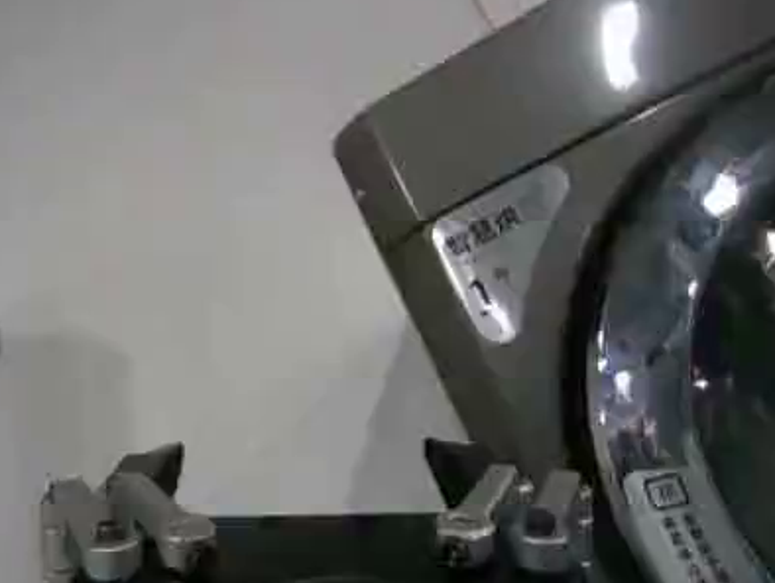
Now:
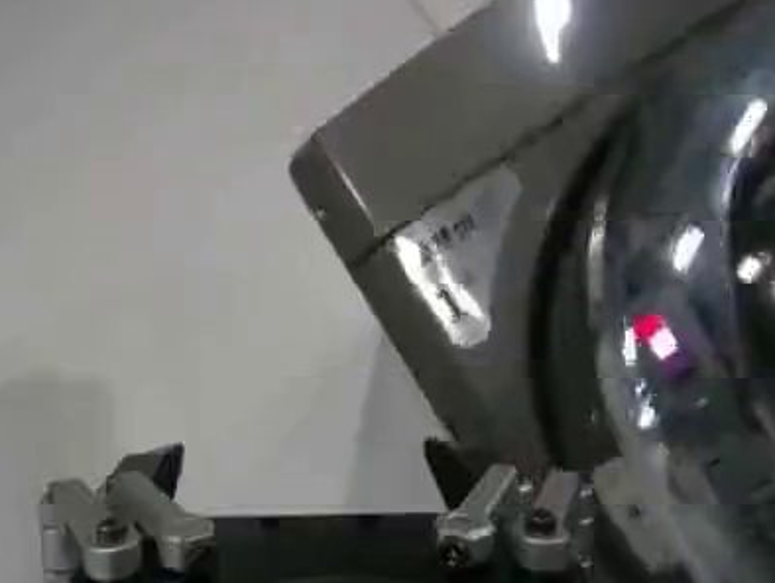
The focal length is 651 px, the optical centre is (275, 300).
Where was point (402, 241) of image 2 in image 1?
[441, 229]
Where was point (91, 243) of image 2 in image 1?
[125, 208]
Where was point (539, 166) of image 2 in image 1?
[591, 167]
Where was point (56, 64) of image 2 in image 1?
[111, 27]
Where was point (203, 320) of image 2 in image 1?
[227, 297]
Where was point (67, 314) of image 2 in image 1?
[93, 275]
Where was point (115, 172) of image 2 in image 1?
[156, 140]
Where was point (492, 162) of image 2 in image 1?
[541, 159]
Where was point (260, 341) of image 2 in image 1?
[281, 325]
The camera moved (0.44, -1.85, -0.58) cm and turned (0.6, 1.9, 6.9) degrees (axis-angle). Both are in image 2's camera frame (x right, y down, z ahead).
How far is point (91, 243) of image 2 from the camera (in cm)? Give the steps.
In image 1: (125, 208)
Lens distortion: small
Without the rotation = (125, 208) rotated by (-0.6, -1.9, -6.9) degrees = (93, 234)
Parallax in y = 234 − 243 = -9 px, too small to triangulate
Depth by eye ≈ 157.3 cm
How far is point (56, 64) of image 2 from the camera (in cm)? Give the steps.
In image 1: (111, 27)
Lens distortion: small
Without the rotation = (111, 27) rotated by (-0.6, -1.9, -6.9) degrees = (57, 55)
Parallax in y = 55 − 64 = -9 px, too small to triangulate
Depth by eye ≈ 175.3 cm
